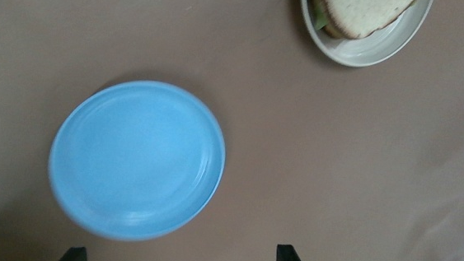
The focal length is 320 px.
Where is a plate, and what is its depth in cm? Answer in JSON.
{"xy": [138, 152], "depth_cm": 38.3}
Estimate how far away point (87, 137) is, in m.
0.357
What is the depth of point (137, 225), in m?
0.408
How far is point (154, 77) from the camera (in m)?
0.370
